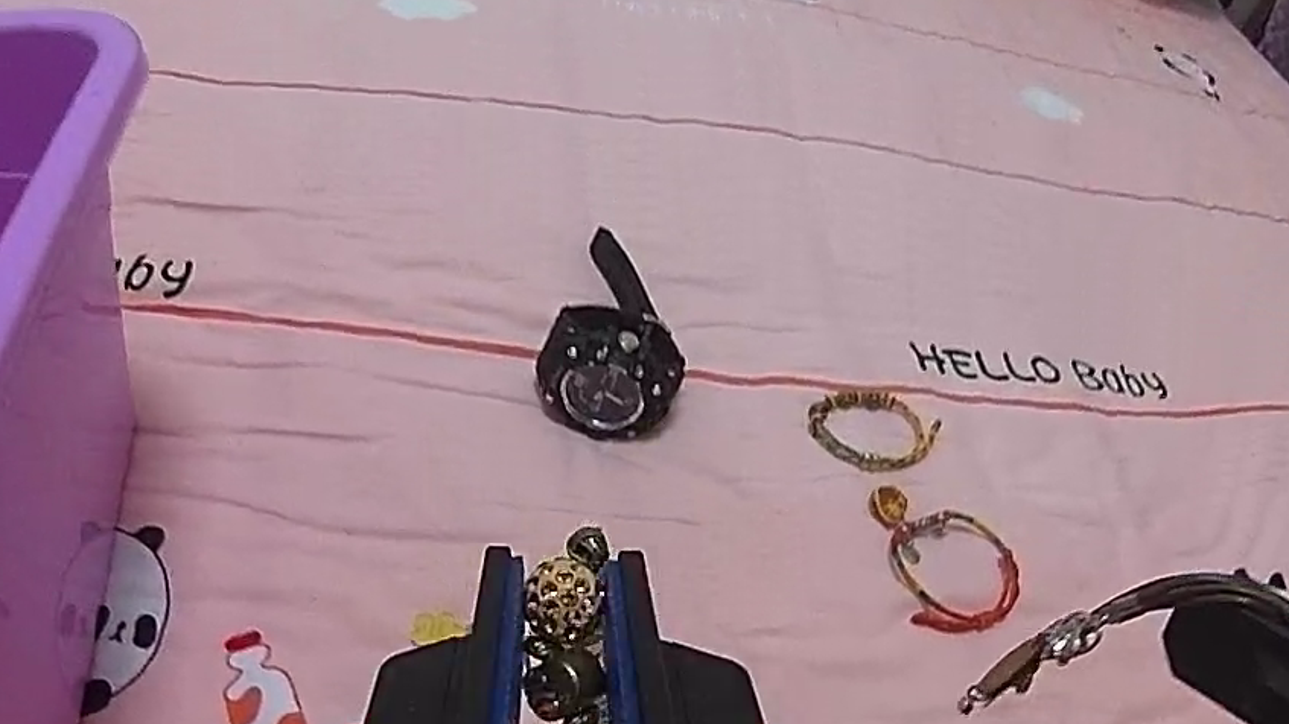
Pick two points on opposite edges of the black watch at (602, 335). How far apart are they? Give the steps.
True size ≈ 6.6 cm
Edges: (557, 314), (685, 375)
Size in the image = sqrt((685 - 557)^2 + (375 - 314)^2) = 142 px
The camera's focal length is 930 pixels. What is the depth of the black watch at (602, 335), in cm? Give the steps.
Depth = focal length * true size / size in the image = 930 * 6.6 / 142 = 43.2 cm
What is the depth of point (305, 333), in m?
0.450
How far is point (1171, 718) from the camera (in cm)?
34.6
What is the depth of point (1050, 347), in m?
0.531
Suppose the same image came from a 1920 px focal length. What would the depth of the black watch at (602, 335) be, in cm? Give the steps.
Depth = focal length * true size / size in the image = 1920 * 6.6 / 142 = 89.2 cm
